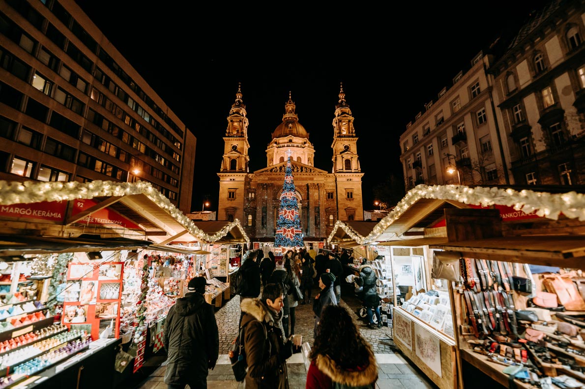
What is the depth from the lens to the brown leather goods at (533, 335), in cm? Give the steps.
Edges: (525, 330), (544, 336)
True size parallel to the image plane ≈ 31.1 cm
Apparent size = √((544 - 525)² + (336 - 330)²) = 20 px
Focal length ≈ 240 px
Distance = focal length · true size / apparent size = 240 · 31.1 / 20 = 373.2 cm
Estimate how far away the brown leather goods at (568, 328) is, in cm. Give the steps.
Edges: (556, 324), (578, 332)
True size parallel to the image plane ≈ 33.7 cm
Apparent size = √((578 - 556)² + (332 - 324)²) = 23 px
Distance = focal length · true size / apparent size = 240 · 33.7 / 23 = 351.7 cm
